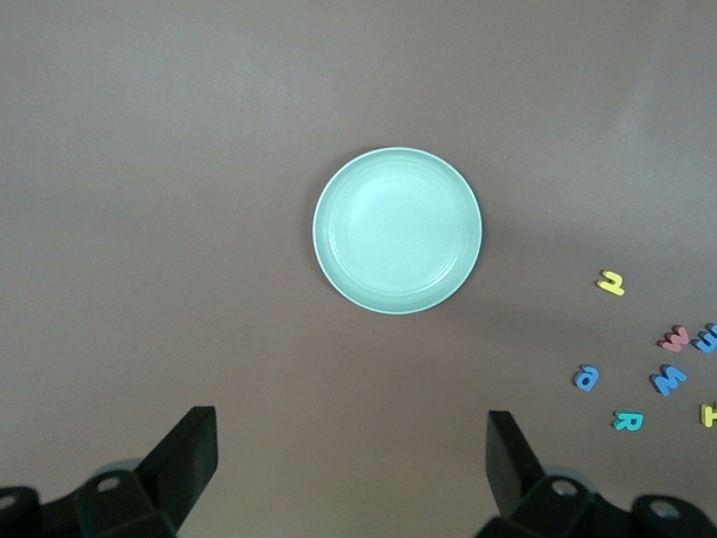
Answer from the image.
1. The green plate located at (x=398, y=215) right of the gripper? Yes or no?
yes
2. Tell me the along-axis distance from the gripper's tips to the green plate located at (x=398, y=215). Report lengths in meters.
0.401 meters
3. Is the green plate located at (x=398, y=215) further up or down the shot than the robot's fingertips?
up
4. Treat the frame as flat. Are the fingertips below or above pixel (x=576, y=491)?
above
